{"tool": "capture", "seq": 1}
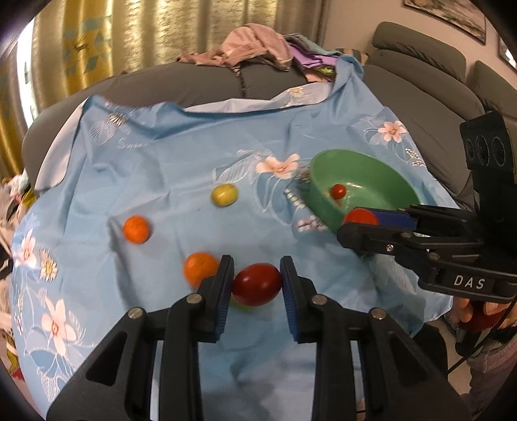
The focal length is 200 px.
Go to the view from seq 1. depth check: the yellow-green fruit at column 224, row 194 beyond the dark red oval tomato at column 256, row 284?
Yes.
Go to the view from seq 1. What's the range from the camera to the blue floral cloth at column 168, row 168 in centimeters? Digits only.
37.0
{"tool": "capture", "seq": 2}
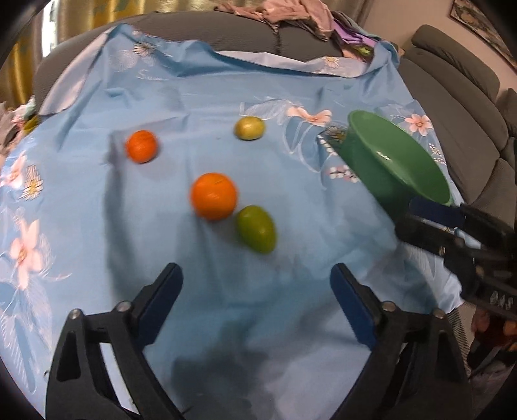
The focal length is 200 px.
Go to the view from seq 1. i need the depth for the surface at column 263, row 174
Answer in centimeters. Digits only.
34.2
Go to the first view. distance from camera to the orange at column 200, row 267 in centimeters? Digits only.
21.0
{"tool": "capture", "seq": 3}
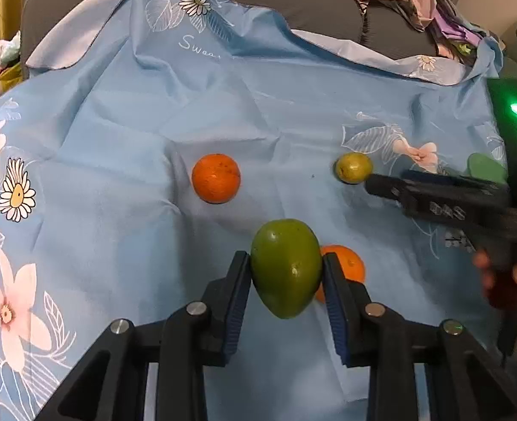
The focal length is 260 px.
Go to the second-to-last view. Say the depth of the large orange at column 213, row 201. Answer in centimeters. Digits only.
16.9
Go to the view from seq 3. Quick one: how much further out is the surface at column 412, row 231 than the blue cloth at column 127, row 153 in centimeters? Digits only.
4.8
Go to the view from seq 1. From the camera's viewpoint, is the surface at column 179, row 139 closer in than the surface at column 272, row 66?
Yes.
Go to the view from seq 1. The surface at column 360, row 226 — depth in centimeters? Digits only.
11.9
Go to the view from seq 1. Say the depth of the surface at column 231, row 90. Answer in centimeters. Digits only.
55.1
